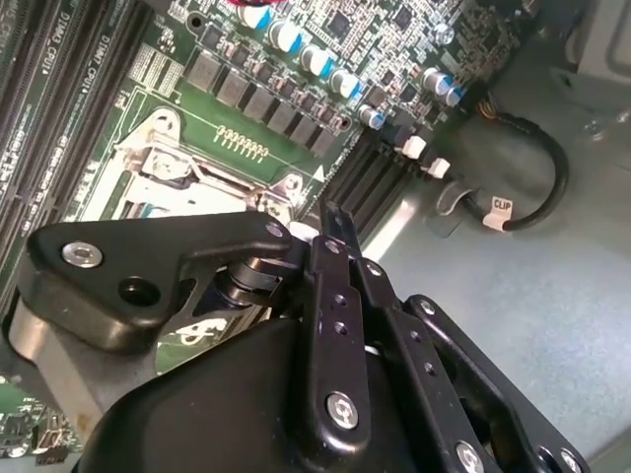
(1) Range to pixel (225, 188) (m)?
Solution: ~0.146 m
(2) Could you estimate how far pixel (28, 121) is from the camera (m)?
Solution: ~0.112 m
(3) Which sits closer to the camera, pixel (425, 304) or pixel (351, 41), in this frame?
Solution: pixel (425, 304)
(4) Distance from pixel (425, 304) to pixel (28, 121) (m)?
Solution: ~0.129 m
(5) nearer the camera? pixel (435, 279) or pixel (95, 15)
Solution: pixel (95, 15)
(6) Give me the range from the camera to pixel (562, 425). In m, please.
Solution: ~0.130 m
